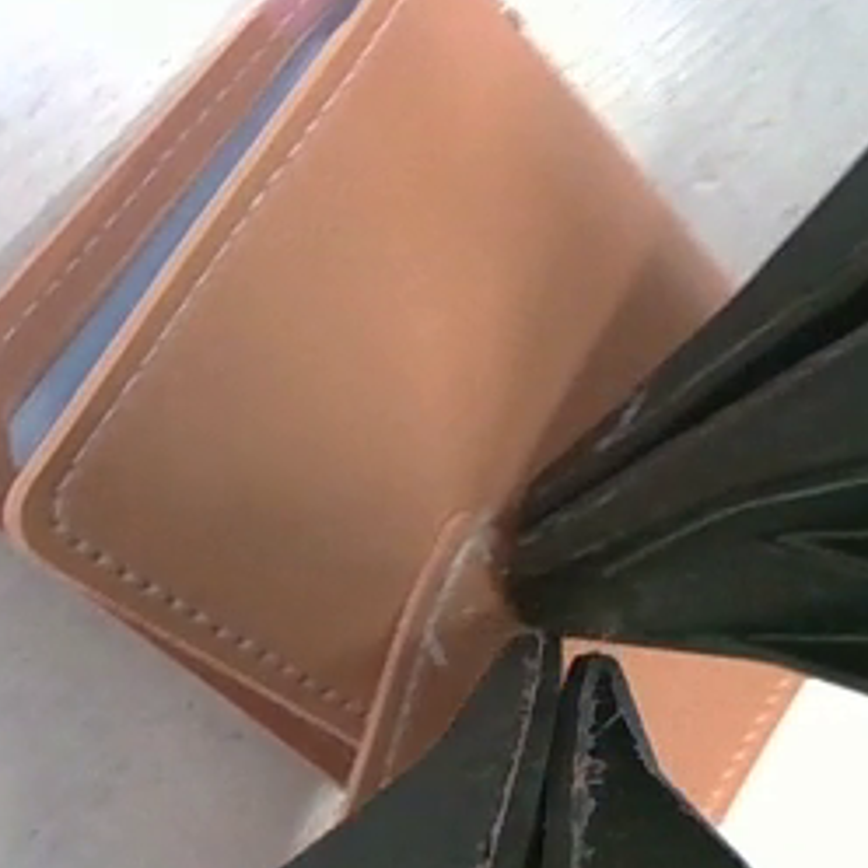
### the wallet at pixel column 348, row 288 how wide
From the image, the width of the wallet at pixel column 348, row 288 is estimated at 72 millimeters.

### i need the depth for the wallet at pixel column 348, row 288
The wallet at pixel column 348, row 288 sits 136 millimeters from the camera.

